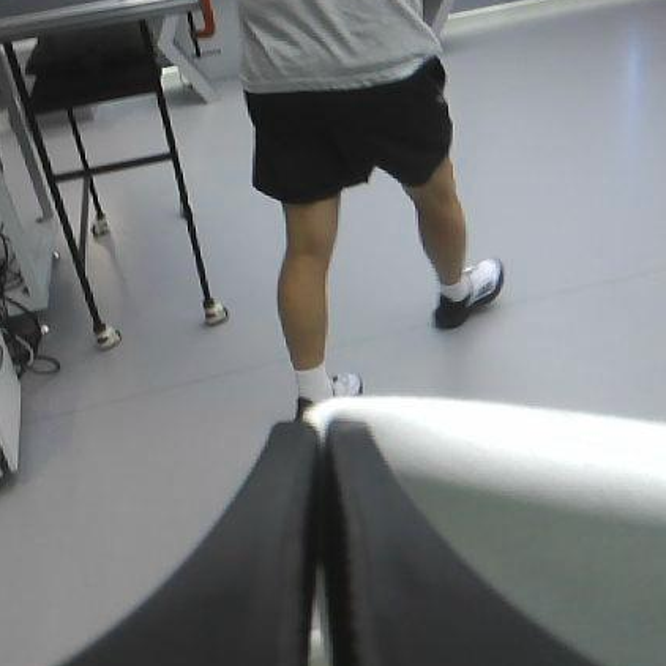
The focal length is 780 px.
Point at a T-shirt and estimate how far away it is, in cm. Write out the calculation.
Pixel: (330, 0)
Edges: (240, 12), (422, 4)
Size in the image = √((422 - 240)² + (12 - 4)²) = 182 px
Actual size ≈ 30.2 cm
Depth = focal length × actual size / size in the image = 780 × 30.2 / 182 = 129.4 cm
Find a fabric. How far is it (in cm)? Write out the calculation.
Pixel: (322, 142)
Edges: (256, 149), (449, 118)
Size in the image = √((449 - 256)² + (149 - 118)²) = 195 px
Actual size ≈ 34.3 cm
Depth = focal length × actual size / size in the image = 780 × 34.3 / 195 = 137.2 cm
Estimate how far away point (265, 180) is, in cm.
139.4
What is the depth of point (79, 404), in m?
2.04
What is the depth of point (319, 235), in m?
1.43
